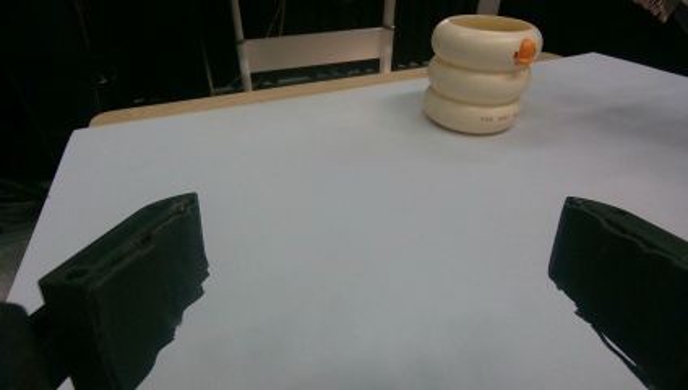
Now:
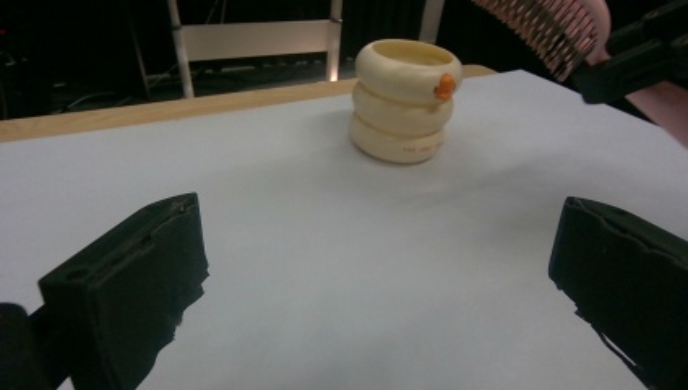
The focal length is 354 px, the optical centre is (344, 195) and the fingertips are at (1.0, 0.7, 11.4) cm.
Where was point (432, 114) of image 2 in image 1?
[511, 81]
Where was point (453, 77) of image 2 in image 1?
[533, 42]
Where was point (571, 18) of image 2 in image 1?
out of view
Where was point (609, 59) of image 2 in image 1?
out of view
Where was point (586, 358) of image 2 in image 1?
out of view
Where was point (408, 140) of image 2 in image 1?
[485, 109]
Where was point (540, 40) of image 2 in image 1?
out of view
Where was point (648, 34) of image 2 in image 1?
out of view
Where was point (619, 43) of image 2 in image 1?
out of view
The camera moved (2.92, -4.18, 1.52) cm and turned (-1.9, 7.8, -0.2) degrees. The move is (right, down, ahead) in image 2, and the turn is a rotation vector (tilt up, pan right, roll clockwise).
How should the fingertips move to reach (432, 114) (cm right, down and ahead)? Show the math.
Match in image 1: (511, 81)
Lens distortion: small
Without the rotation = (511, 81) rotated by (1.9, -7.8, 0.2) degrees = (457, 75)
Shift in y = 75 - 114 = -39 px
Pixels from centre = 75 - 195 = -120 px
Depth = (focal length * move down - pixels from centre * move ahead) / shift = (354 * (-4.18) - (-120) * 1.52) / (-39) = (-1479.72 - (-182.4)) / (-39) = -1297.32 / (-39) = 33.3 cm
Right of the camera = (x - centre x) * depth / focal length = (432 - 344) * 33.3 / 354 = 8.3 cm
Down from the camera = (y - centre y) * depth / focal length = (114 - 195) * 33.3 / 354 = -7.6 cm
Offset = (right, down, depth) - fingertips = (8.3, -7.6, 33.3) - (1.0, 0.7, 11.4) = (7.3, -8.3, 21.9) cm
Between the fingers? no
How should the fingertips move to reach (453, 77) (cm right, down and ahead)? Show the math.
Match in image 1: (533, 42)
Lens distortion: small
Without the rotation = (533, 42) rotated by (1.9, -7.8, 0.2) degrees = (478, 38)
Shift in y = 38 - 77 = -39 px
Pixels from centre = 38 - 195 = -157 px
Depth = (focal length * move down - pixels from centre * move ahead) / shift = (354 * (-4.18) - (-157) * 1.52) / (-39) = (-1479.72 - (-238.64)) / (-39) = -1241.08 / (-39) = 31.8 cm
Right of the camera = (x - centre x) * depth / focal length = (453 - 344) * 31.8 / 354 = 9.8 cm
Down from the camera = (y - centre y) * depth / focal length = (77 - 195) * 31.8 / 354 = -10.6 cm
Offset = (right, down, depth) - fingertips = (9.8, -10.6, 31.8) - (1.0, 0.7, 11.4) = (8.8, -11.3, 20.4) cm
Between the fingers? no
